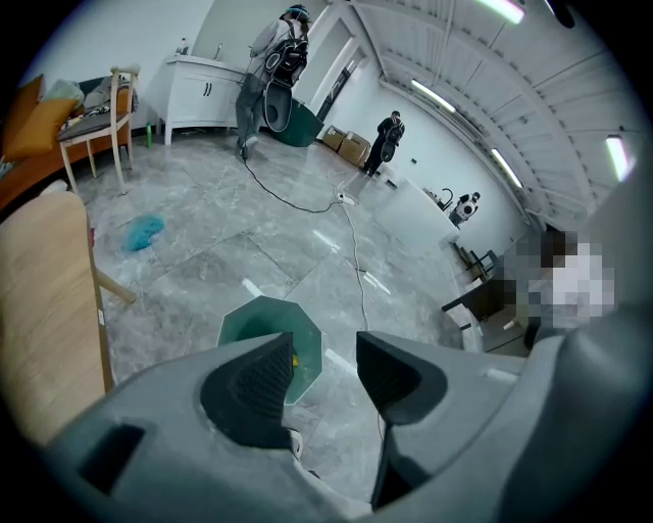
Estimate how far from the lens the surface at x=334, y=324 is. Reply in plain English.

It's 68.1 cm away.

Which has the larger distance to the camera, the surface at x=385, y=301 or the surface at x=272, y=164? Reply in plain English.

That would be the surface at x=272, y=164.

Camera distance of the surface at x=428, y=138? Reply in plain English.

332.1 cm from the camera.

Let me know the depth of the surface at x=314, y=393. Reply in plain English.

The depth is 45.4 cm.

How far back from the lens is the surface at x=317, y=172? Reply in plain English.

Roughly 184.0 cm from the viewpoint.

